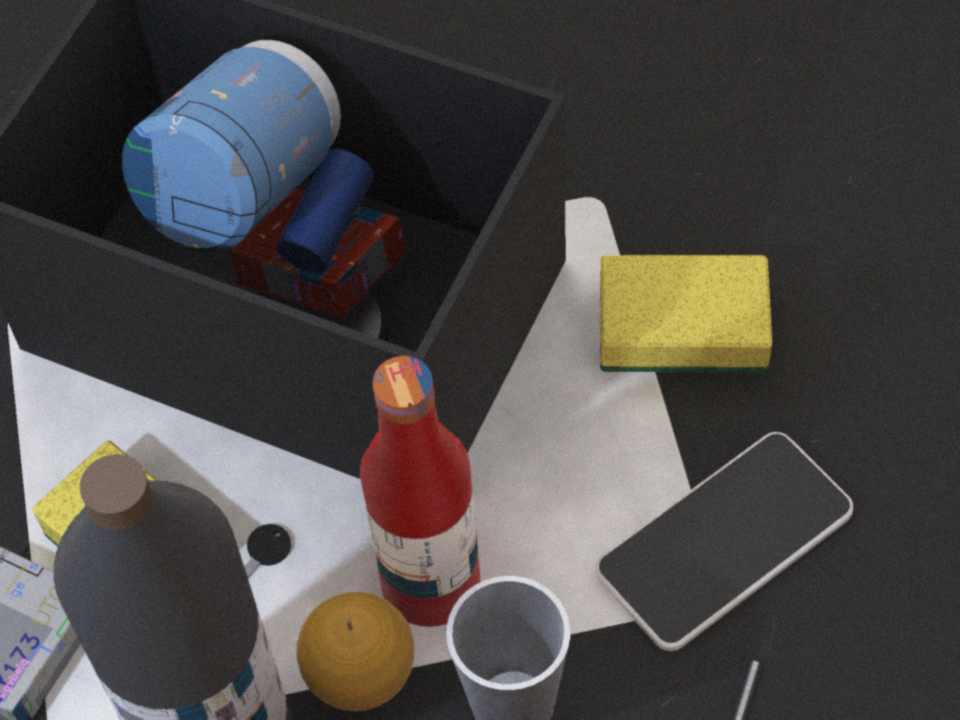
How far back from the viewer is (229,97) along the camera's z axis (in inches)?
45.75

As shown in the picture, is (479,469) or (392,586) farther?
(479,469)

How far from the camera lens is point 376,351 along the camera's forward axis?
109.5cm

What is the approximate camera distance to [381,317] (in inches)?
49.61

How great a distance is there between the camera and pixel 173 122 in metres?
1.14

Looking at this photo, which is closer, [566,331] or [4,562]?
[4,562]

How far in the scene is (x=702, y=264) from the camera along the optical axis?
1277mm

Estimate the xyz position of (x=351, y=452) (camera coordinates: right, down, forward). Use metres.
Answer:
(-0.078, 0.056, 1.216)

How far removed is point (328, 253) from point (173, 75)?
0.20 meters

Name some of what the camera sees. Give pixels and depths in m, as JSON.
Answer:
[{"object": "jar", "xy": [231, 145], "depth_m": 1.138}]

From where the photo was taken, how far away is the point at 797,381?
1.27 metres

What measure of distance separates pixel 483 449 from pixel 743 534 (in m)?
0.17

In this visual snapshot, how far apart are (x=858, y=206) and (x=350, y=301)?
1.153 feet

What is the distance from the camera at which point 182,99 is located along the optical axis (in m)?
1.16

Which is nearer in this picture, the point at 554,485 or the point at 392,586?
the point at 392,586

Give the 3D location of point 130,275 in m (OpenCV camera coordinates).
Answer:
(-0.200, -0.048, 1.147)

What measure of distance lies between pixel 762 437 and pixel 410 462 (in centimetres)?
29.2

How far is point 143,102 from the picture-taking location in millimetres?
1338
